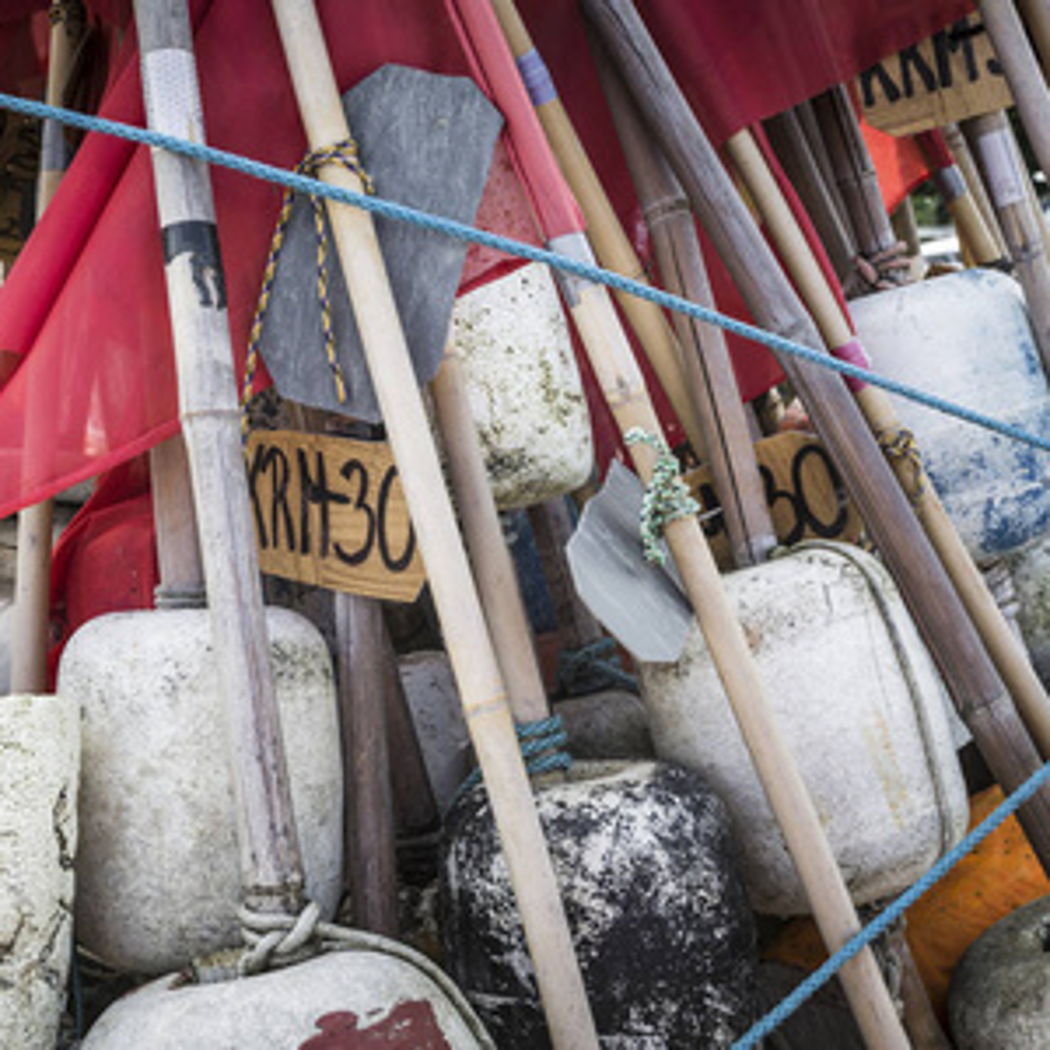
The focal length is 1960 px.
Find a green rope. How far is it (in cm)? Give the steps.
Position in the image: (659, 495)
Opposite edges: (656, 435), (663, 565)
Span in the image = sqrt((663 - 656)^2 + (565 - 435)^2) = 130 px
Real span ≈ 8.8 cm
Distance from the camera = focal length * real span / span in the image = 1960 * 8.8 / 130 = 132.7 cm
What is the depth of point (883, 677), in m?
1.381
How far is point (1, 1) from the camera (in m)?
1.802
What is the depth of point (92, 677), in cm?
132.6
